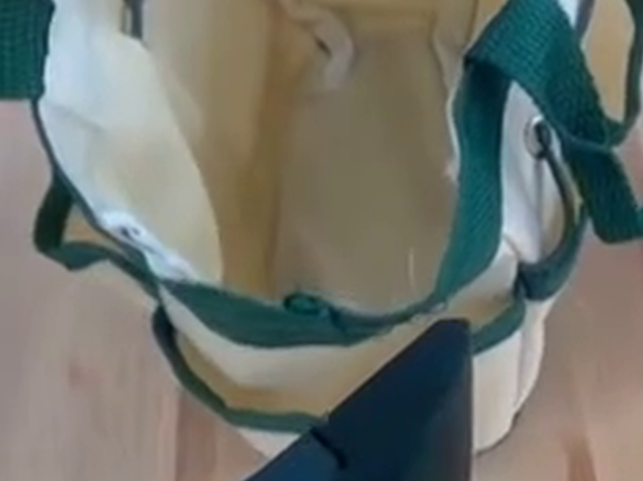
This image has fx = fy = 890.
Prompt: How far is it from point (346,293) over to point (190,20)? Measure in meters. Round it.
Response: Approximately 0.11 m.

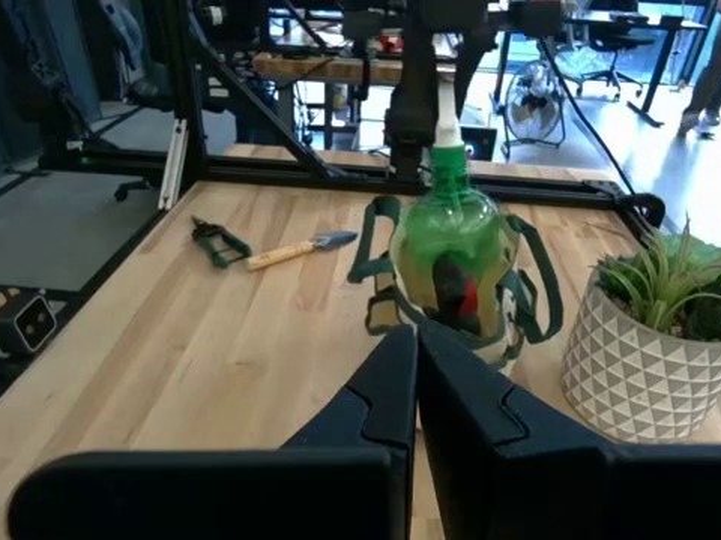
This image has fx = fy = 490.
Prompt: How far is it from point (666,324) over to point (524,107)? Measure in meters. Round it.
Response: Approximately 3.54 m.

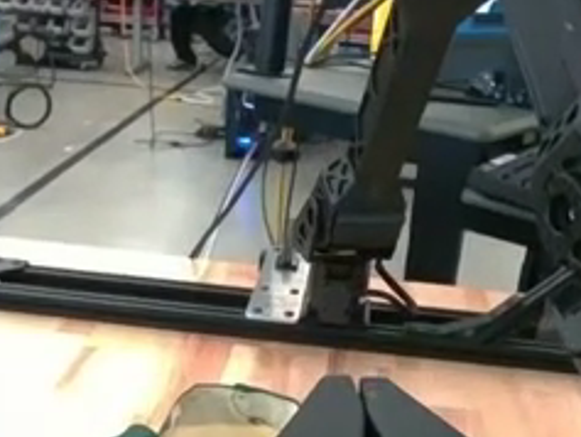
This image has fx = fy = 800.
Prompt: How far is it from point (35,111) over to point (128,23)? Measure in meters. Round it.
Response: Approximately 0.96 m.

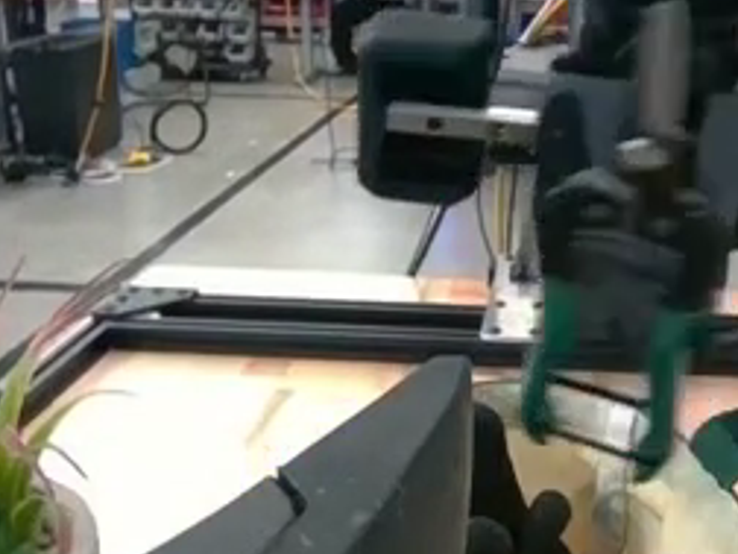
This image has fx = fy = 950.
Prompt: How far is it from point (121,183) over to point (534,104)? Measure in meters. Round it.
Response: Approximately 3.97 m.

